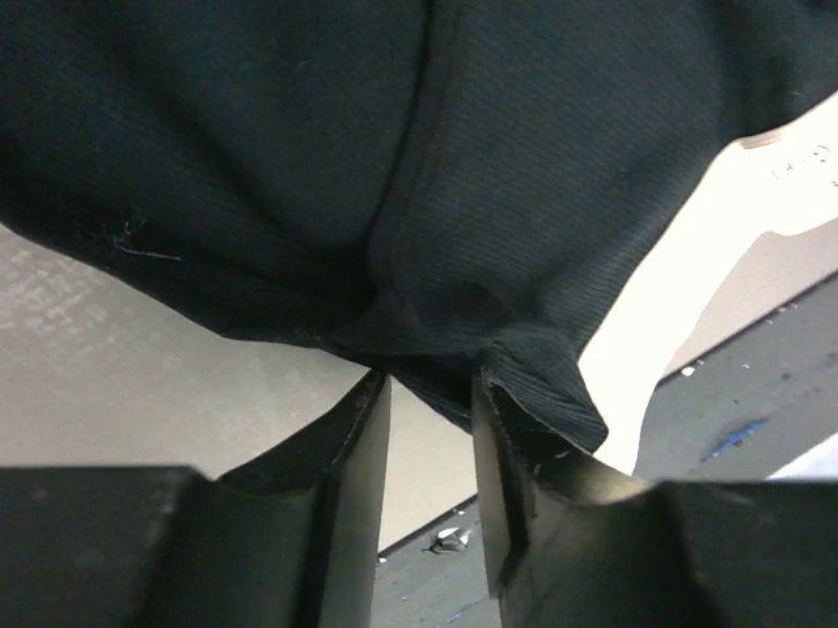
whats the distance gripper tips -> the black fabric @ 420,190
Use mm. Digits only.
55
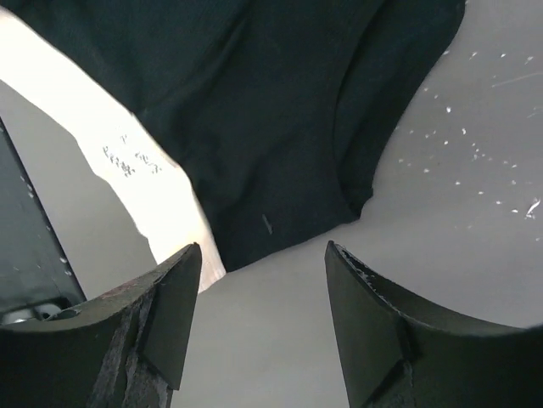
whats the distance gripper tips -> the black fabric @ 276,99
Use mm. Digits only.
94
